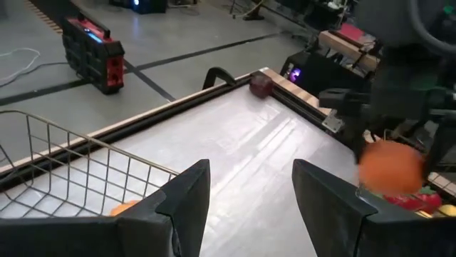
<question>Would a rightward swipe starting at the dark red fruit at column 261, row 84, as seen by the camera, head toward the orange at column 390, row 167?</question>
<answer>yes</answer>
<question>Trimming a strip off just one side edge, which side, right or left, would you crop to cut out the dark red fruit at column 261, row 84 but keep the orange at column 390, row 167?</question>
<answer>left</answer>
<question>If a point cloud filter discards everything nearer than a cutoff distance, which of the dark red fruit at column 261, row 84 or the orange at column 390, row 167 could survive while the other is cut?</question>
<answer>the dark red fruit</answer>
